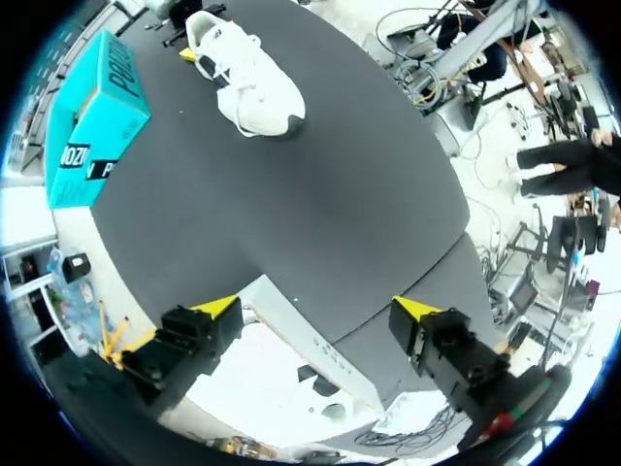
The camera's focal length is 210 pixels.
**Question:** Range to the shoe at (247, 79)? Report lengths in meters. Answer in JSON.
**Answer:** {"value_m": 0.205}

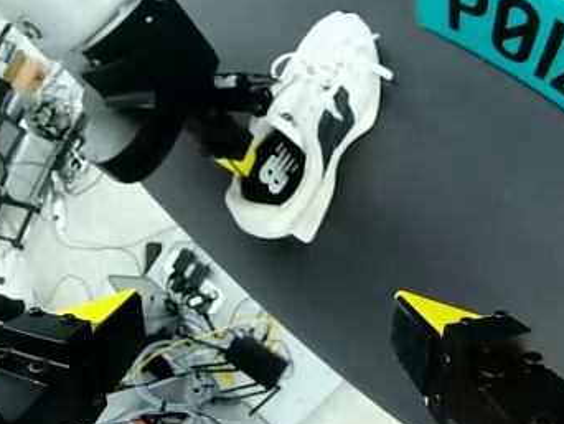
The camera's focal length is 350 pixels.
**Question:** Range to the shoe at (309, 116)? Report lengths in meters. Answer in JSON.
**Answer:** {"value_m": 0.326}

